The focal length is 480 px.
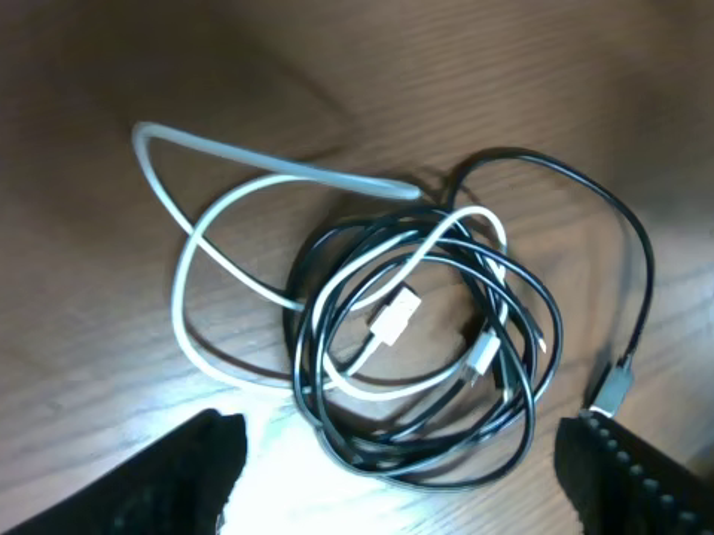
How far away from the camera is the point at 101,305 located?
0.196 metres

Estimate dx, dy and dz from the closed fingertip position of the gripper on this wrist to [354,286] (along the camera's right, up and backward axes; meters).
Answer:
(-0.009, 0.025, -0.127)

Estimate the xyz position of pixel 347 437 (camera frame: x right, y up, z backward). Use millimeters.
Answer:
(-4, -78, -221)

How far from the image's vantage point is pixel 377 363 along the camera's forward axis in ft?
0.751

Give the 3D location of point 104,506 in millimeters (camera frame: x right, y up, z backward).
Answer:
(-32, -30, -64)

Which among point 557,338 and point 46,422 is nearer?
point 46,422

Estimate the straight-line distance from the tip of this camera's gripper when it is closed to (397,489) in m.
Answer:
0.160

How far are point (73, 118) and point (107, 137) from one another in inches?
0.50

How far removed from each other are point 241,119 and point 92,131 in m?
0.054

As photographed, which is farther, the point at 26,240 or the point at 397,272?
the point at 397,272

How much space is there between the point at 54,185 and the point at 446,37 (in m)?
0.178

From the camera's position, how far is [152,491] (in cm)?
7.1

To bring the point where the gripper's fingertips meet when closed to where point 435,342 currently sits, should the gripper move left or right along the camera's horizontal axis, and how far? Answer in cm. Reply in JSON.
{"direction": "right", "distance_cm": 3.1}

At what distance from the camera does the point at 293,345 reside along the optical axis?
0.204 metres

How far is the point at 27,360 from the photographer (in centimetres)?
19.1

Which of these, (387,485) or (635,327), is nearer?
(387,485)

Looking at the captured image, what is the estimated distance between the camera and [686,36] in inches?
10.57

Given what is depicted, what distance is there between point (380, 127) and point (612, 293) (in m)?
0.164

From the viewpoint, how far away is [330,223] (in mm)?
218

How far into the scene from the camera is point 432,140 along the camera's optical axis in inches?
9.00

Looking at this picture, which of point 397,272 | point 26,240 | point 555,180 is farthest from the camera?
point 555,180

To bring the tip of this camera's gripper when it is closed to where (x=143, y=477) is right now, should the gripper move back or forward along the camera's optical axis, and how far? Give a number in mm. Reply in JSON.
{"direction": "back", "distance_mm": 24}

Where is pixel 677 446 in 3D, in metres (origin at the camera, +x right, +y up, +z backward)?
(0.205, -0.115, -0.288)

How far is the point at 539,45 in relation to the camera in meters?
0.241

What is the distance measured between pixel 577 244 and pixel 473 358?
93 millimetres

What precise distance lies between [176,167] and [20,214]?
0.184ft

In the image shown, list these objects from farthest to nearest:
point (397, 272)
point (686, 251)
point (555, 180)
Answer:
point (686, 251), point (555, 180), point (397, 272)
